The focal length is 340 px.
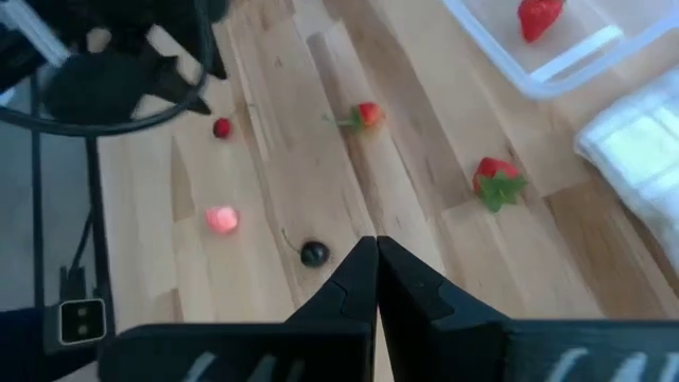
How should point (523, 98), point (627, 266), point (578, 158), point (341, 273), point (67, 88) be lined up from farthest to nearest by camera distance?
point (523, 98) > point (578, 158) > point (627, 266) > point (67, 88) > point (341, 273)

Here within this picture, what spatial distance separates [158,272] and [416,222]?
0.285 metres

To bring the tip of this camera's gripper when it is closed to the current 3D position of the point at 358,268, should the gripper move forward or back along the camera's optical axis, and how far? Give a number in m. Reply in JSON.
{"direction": "back", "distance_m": 0.029}

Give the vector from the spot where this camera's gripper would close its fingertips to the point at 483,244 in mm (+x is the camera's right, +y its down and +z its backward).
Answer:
(97, 23, -163)

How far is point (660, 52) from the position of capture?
25.8cm

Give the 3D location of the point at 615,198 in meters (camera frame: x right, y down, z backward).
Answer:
(0.195, 0.005, -0.249)

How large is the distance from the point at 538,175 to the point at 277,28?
1.029 feet

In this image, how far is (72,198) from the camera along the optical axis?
1789 millimetres

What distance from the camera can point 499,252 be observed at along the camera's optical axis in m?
0.268

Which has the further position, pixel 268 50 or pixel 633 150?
pixel 268 50

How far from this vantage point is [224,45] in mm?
414

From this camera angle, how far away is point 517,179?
25.0cm

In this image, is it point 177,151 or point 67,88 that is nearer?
point 67,88

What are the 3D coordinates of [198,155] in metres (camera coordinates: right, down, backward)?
(-0.170, -0.042, -0.391)

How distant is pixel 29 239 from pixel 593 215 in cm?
249.8

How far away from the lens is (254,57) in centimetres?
39.4

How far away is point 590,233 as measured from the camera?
0.249 metres

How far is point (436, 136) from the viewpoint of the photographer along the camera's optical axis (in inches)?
11.93

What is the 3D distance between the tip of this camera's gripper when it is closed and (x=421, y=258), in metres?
0.187

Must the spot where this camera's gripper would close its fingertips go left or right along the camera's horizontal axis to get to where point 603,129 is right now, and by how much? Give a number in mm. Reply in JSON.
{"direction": "right", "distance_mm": 157}

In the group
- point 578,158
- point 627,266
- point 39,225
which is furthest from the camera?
point 39,225

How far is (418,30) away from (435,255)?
0.214 m

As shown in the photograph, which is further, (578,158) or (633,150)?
(578,158)

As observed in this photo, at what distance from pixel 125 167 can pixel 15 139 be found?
2.426 meters

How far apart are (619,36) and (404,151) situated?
0.189 metres

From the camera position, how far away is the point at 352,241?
30.9cm

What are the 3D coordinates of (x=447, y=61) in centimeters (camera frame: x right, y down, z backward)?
(9.1, -12.0, -31.4)
